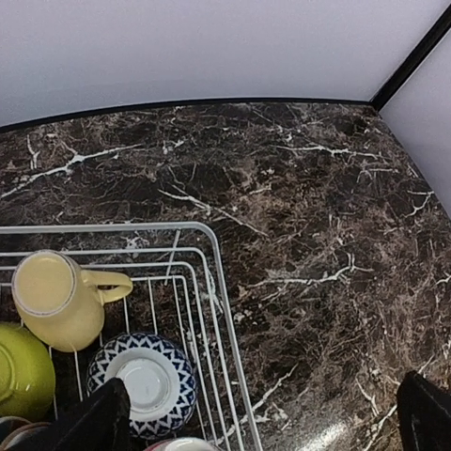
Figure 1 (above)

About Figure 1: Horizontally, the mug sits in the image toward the left.
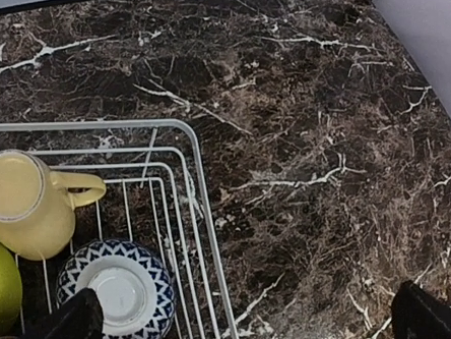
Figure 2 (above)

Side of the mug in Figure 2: left.
